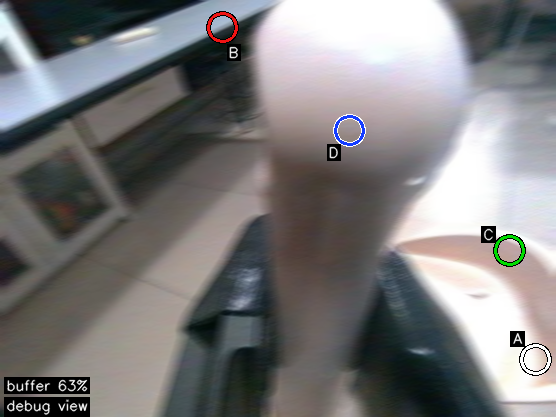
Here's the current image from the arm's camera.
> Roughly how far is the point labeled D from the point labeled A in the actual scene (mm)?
452 mm.
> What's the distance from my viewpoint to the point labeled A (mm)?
381 mm.
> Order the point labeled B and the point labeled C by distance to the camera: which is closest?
The point labeled C.
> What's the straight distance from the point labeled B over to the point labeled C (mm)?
783 mm.
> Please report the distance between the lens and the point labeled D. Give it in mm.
57 mm.
